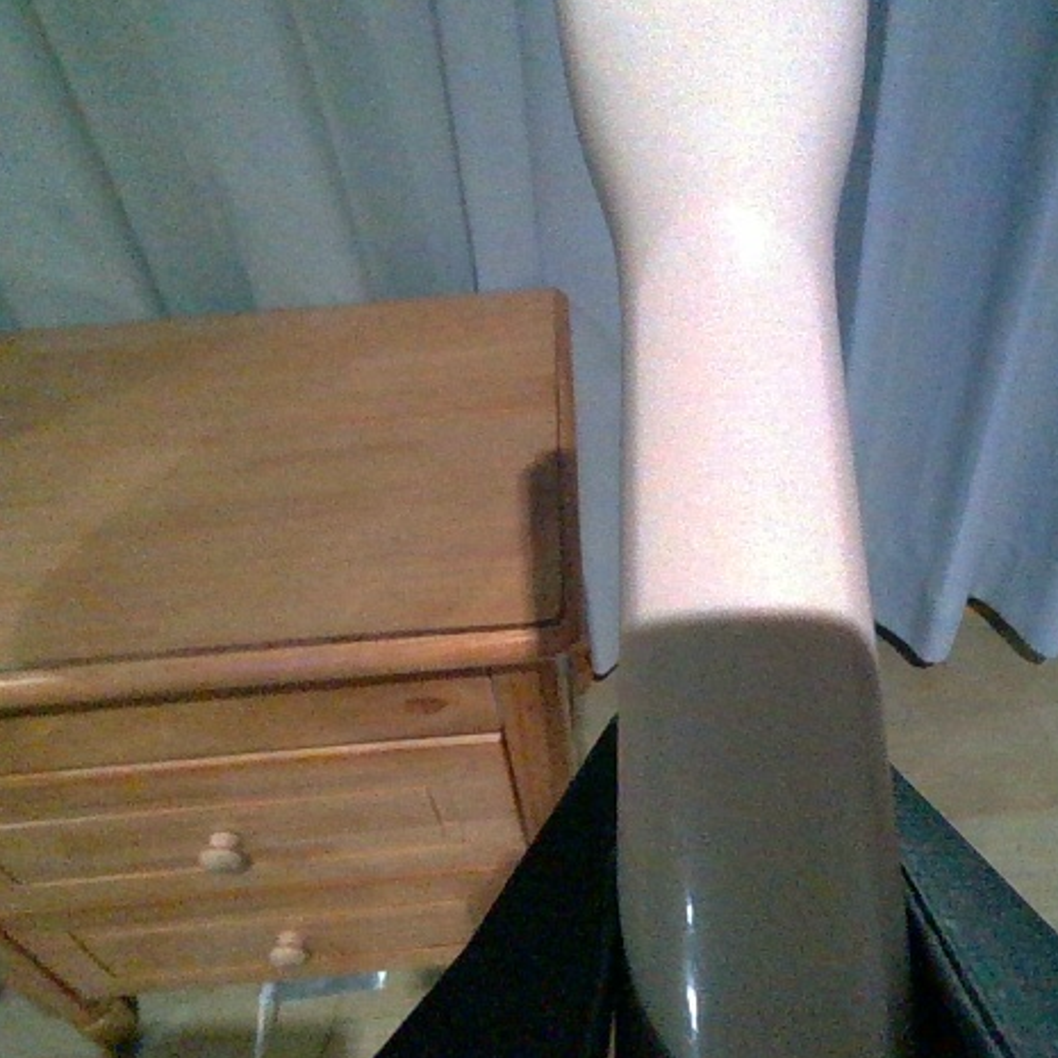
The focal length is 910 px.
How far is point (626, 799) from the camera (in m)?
0.07
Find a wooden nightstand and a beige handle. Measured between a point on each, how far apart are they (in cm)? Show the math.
Wooden nightstand: pixel (253, 615), depth ≈ 47.3 cm
Beige handle: pixel (224, 858), depth ≈ 57.3 cm
Difference in the image plane ≈ 17.5 cm
Depth difference = 57.3 − 47.3 = 10.0 cm
Distance = √(difference in the image plane² + depth difference²) = √(17.5² + 10.0²) = 20.2 cm
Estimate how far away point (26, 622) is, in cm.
47.7
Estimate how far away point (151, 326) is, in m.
0.73
